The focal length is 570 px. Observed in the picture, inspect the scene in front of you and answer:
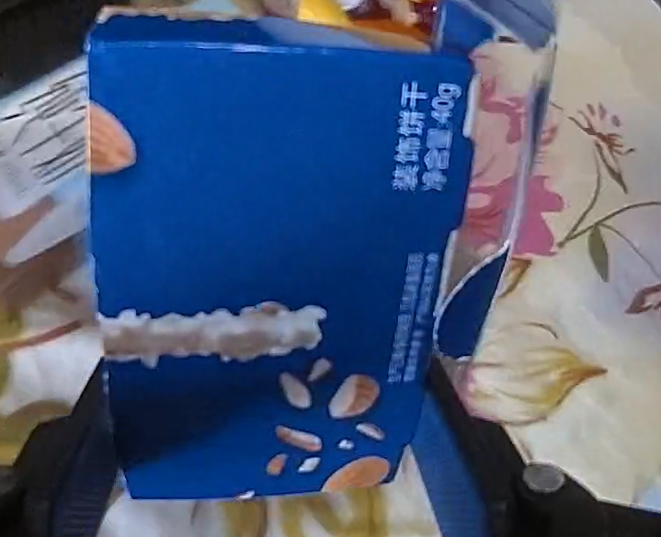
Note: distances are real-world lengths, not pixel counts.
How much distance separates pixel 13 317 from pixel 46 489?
0.118m

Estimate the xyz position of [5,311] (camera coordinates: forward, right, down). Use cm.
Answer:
(16.6, -10.8, 1.6)

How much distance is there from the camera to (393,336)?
0.347ft

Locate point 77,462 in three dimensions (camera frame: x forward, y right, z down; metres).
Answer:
(0.082, -0.040, 0.033)

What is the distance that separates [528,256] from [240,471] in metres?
0.186

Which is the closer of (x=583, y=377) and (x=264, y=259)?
(x=264, y=259)

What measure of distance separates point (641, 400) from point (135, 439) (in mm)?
250

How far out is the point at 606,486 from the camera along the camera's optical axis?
230 mm

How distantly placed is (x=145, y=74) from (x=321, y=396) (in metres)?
0.067

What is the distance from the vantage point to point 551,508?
0.250 ft

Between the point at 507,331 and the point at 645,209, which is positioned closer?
the point at 507,331

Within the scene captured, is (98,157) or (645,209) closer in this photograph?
(98,157)

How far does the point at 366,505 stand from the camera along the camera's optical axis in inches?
7.25

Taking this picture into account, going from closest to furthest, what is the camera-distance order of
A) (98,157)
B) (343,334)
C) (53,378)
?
(98,157), (343,334), (53,378)

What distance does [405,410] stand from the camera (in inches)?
4.49

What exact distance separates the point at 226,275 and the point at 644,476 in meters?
0.251

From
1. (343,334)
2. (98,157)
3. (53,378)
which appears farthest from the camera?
(53,378)

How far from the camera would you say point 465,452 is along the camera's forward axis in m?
0.093

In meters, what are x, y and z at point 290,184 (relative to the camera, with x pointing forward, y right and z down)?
(0.089, -0.006, -0.013)

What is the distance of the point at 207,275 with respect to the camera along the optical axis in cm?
9.3

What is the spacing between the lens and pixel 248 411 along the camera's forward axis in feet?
0.348

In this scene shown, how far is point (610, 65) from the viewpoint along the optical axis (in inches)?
13.03

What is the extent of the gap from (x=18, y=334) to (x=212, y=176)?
12.9 centimetres
